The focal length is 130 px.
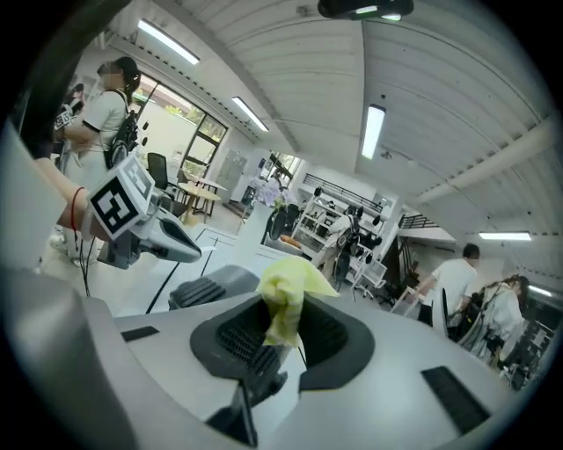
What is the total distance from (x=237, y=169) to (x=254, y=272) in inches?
184.86

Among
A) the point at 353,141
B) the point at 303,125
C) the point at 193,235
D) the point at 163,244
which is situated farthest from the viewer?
the point at 303,125

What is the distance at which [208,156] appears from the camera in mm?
3877

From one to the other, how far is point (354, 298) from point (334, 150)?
3460 mm

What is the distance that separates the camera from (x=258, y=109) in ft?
8.234

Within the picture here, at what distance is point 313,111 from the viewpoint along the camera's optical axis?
1.976 m

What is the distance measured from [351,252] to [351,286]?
166.3 centimetres

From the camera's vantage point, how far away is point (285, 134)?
3094 mm

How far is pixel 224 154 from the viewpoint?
3.750 metres

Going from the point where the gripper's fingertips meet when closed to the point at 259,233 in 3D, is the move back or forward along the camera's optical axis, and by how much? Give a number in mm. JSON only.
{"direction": "forward", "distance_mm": 388}

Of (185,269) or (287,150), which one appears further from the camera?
(287,150)

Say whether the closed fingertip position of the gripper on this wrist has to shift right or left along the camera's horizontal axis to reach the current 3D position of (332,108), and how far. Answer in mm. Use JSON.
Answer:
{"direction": "right", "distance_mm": 810}

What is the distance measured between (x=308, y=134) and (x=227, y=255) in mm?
3438

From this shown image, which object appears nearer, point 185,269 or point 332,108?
point 185,269

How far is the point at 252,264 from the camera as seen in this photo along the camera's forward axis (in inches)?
20.57

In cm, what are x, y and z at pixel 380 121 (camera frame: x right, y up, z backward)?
(116.7, 128.3, -114.5)

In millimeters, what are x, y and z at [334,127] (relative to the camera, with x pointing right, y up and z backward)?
(979, 1935, -2144)

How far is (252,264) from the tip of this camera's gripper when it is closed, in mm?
442

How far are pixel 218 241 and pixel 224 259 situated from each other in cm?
13.3

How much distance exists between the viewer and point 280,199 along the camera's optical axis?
461mm

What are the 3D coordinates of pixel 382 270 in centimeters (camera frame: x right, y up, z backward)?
(218.8, -97.4, -250.3)

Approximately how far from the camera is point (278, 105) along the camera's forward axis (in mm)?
2192

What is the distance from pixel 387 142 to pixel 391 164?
678 mm

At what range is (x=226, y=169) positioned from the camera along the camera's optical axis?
3996mm

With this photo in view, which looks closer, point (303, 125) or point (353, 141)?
point (353, 141)

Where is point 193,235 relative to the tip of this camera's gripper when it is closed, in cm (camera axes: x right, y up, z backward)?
(-37.5, 1.9, -38.3)

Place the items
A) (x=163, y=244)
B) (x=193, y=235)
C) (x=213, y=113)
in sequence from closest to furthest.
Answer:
1. (x=163, y=244)
2. (x=193, y=235)
3. (x=213, y=113)
